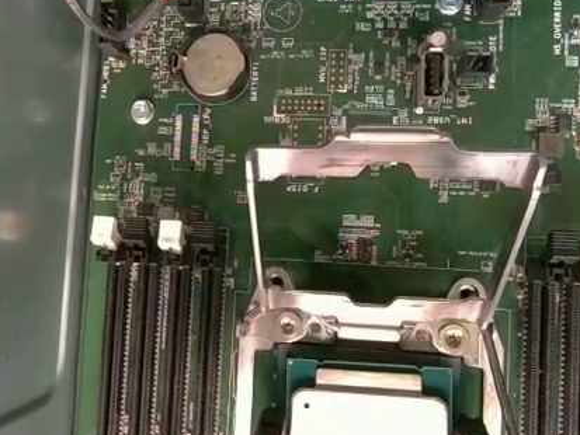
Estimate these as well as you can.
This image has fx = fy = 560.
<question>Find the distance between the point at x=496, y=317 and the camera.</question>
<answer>Roughly 16.3 centimetres from the viewpoint.</answer>
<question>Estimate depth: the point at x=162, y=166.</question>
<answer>Maybe 17.4 centimetres.</answer>
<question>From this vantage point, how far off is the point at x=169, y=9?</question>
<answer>About 17.7 centimetres.</answer>
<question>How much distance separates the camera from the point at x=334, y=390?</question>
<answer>It's roughly 15.4 centimetres from the lens.</answer>
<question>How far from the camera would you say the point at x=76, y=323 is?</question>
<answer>17.0 centimetres.</answer>
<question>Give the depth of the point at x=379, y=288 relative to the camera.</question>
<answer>Somewhere near 16.6 centimetres.</answer>
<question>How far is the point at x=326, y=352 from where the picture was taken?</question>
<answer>15.8 centimetres or so.</answer>
